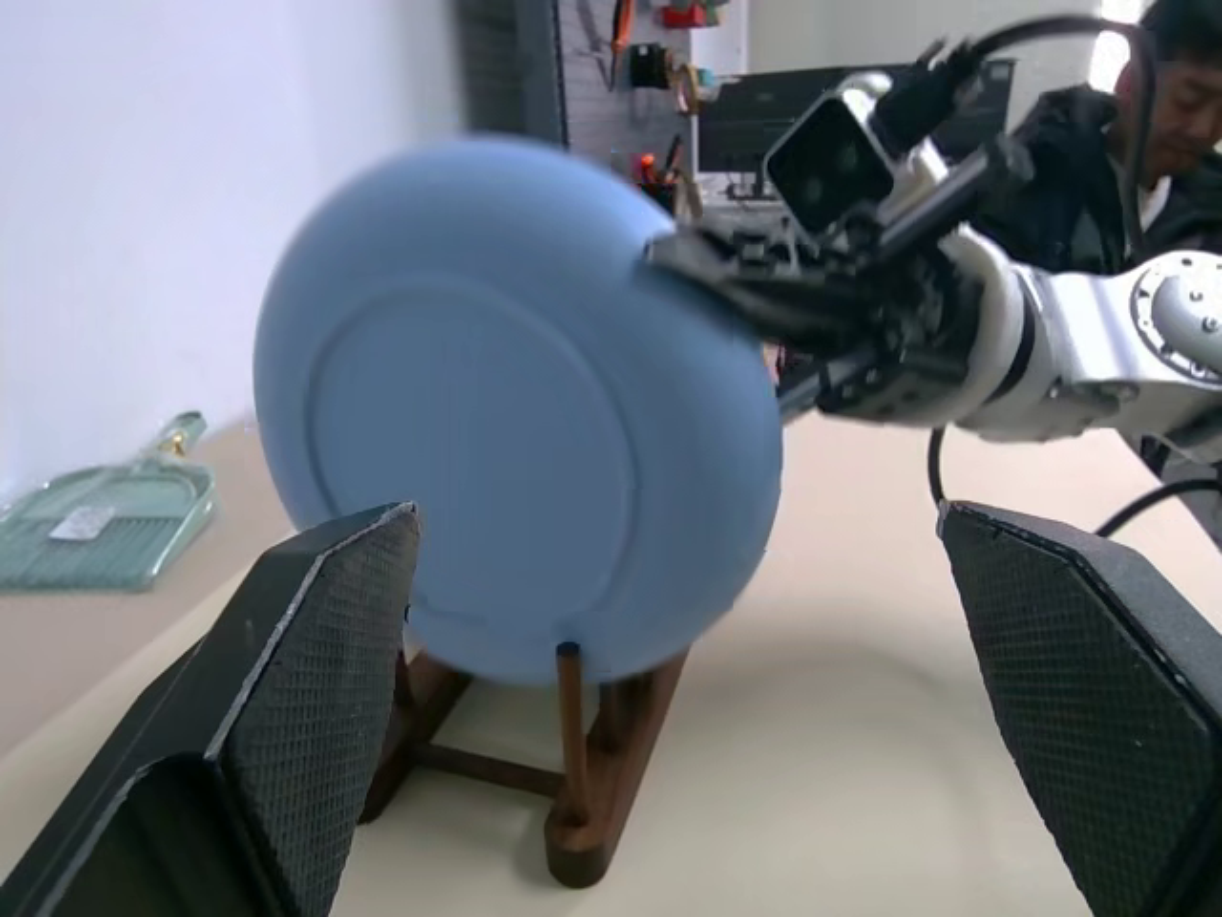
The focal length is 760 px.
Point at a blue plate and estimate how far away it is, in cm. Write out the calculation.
Pixel: (472, 352)
Endpoints: (318, 213), (728, 607)
Span in the image = sqrt((728 - 318)^2 + (607 - 213)^2) = 569 px
True span: about 17.2 cm
Depth = focal length * true span / span in the image = 760 * 17.2 / 569 = 23.0 cm
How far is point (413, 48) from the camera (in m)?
0.963
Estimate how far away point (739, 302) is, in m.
0.208
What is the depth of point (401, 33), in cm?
93.4
